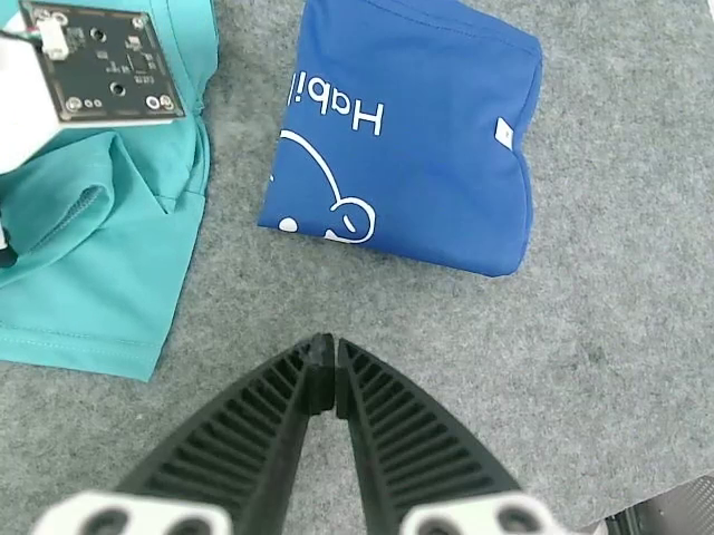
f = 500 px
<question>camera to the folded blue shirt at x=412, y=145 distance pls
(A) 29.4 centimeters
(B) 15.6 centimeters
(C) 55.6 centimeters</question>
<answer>(A) 29.4 centimeters</answer>
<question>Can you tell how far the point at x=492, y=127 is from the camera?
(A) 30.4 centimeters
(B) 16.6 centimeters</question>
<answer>(A) 30.4 centimeters</answer>
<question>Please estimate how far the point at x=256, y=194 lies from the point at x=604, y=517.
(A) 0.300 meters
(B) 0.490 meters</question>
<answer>(A) 0.300 meters</answer>
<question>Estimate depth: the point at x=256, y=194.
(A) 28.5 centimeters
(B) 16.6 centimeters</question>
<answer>(A) 28.5 centimeters</answer>
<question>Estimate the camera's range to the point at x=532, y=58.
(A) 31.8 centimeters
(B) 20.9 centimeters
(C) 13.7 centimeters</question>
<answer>(A) 31.8 centimeters</answer>
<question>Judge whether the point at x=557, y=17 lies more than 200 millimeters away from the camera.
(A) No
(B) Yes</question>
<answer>(B) Yes</answer>
